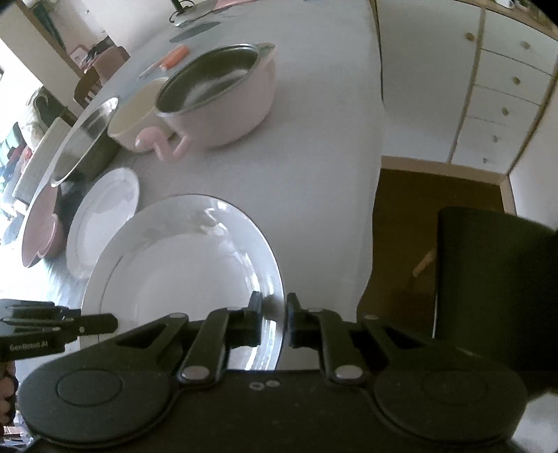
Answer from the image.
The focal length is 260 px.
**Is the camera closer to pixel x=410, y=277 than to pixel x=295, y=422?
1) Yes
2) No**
2

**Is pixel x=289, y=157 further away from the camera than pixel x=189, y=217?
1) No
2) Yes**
2

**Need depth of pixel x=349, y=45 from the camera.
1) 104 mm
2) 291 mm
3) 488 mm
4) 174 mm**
2

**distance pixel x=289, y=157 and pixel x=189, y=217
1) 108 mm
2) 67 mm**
1

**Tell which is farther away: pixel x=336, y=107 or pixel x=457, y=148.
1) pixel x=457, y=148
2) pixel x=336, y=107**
1

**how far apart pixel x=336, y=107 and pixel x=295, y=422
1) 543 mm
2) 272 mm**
2

